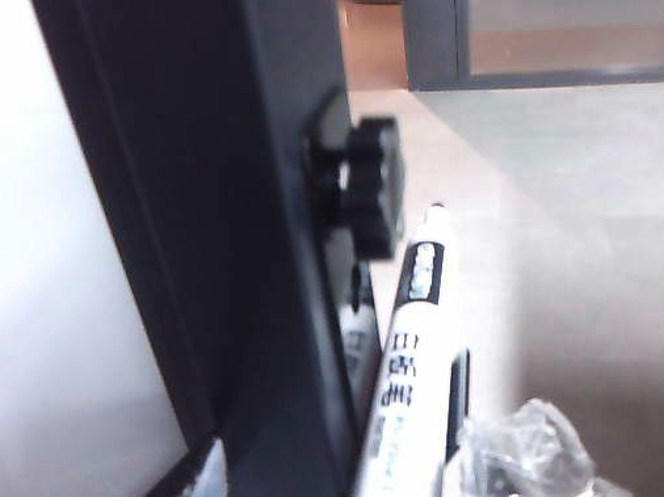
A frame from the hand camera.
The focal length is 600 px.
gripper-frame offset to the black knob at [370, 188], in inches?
right: 0.2; up: 1.6; forward: 0.5
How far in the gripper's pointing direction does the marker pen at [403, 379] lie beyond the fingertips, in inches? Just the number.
0.7
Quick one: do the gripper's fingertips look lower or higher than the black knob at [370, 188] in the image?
lower
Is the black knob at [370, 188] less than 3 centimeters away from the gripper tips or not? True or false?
false
